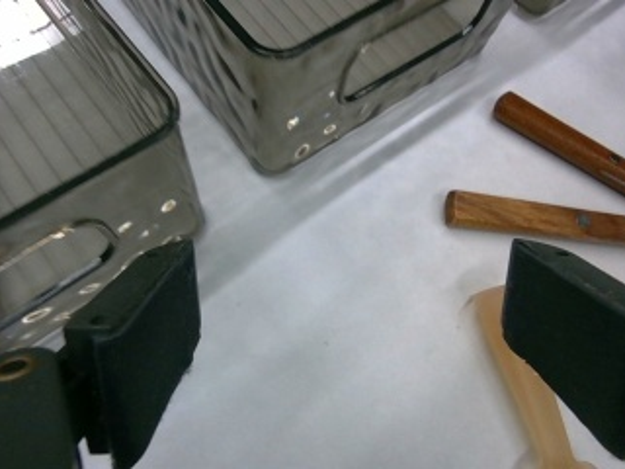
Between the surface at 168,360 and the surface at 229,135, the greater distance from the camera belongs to the surface at 229,135.
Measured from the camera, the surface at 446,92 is 22.2 cm away.
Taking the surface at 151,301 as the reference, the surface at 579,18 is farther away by 17.9 cm.
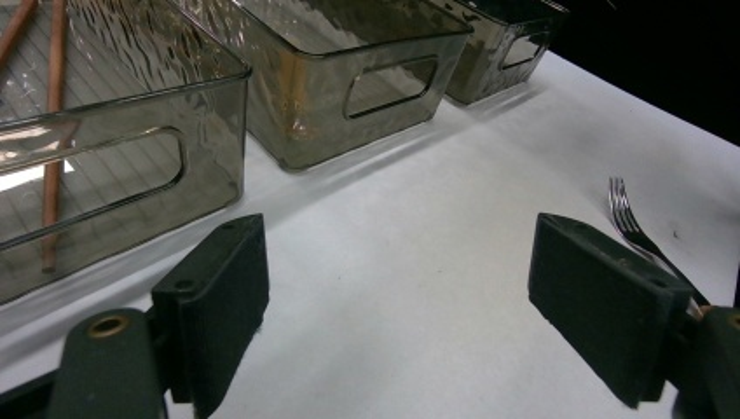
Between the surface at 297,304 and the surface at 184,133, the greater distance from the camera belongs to the surface at 297,304.
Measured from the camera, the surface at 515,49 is 34.3 cm away.
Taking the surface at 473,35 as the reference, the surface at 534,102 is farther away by 8.7 cm.
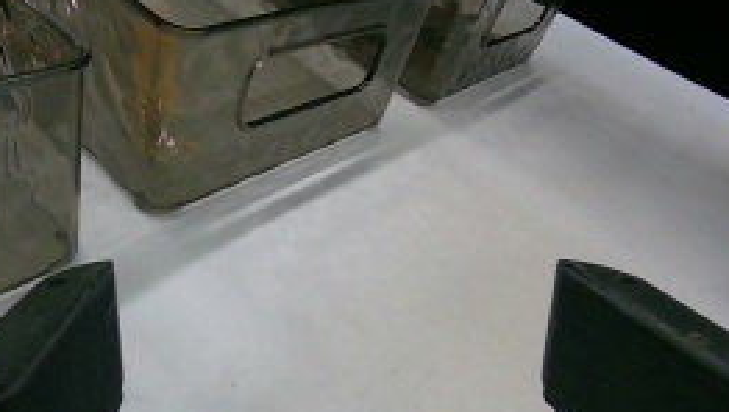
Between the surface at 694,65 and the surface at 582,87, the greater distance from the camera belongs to the surface at 694,65.
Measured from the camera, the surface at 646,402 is 8.2 cm away.
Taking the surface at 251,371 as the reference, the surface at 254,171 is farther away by 6.7 cm.
